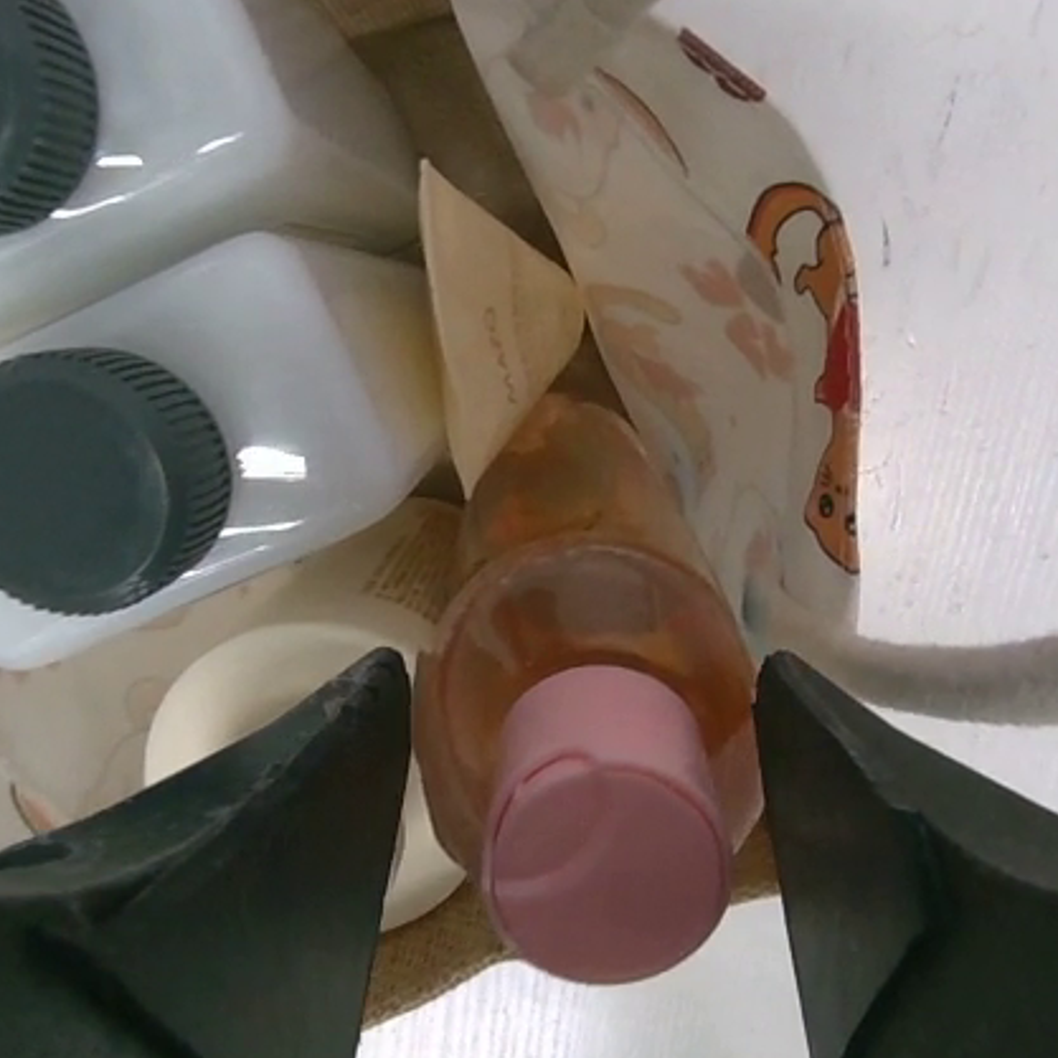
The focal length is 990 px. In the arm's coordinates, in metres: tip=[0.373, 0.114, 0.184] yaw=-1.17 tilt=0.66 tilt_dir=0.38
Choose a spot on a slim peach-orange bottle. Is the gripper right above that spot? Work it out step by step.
Slim peach-orange bottle: pixel (584, 747)
Where the gripper would land: (583, 669)
Gap right in the image ≈ 0.000 m
Gap up in the image ≈ 0.002 m
Image right, in the arm's axes = (cos(yaw), sin(yaw)) = (cos(-1.17), sin(-1.17)) = (0.390, -0.921)
Image up, in the arm's axes = (-sin(yaw), cos(yaw)) = (0.921, 0.390)
Move = gap right × image right + gap up × image up = 0.000 × (0.390, -0.921) + 0.002 × (0.921, 0.390) = (0.002, 0.001) m
Target = tip + move = (0.373, 0.114) + (0.002, 0.001) = (0.375, 0.115) m
Distance to move = √(0.002² + 0.001²) = 0.002 m
Lined up (within 0.02 m)? 0.002 < 0.02, so yes
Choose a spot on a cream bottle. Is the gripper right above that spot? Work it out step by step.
Cream bottle: pixel (26, 120)
Where the gripper would land: (583, 669)
Gap right in the image ≈ -0.066 m
Gap up in the image ≈ 0.073 m
Image right, in the arm's axes = (cos(yaw), sin(yaw)) = (cos(-1.17), sin(-1.17)) = (0.390, -0.921)
Image up, in the arm's axes = (-sin(yaw), cos(yaw)) = (0.921, 0.390)
Move = gap right × image right + gap up × image up = -0.066 × (0.390, -0.921) + 0.073 × (0.921, 0.390) = (0.041, 0.089) m
Target = tip + move = (0.373, 0.114) + (0.041, 0.089) = (0.414, 0.203) m
Distance to move = √(0.041² + 0.089²) = 0.098 m
Lined up (within 0.02 m)? 0.098 ≥ 0.02, so no
